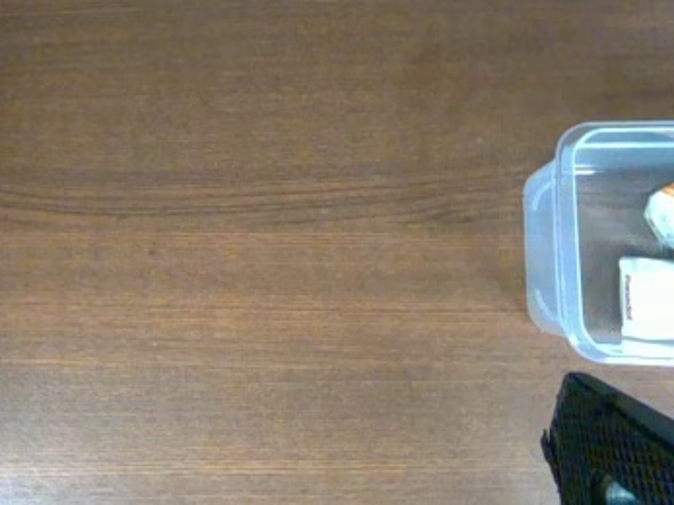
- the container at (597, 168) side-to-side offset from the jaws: Right by 244 millimeters.
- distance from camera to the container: 446 millimeters.
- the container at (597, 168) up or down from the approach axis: Down.
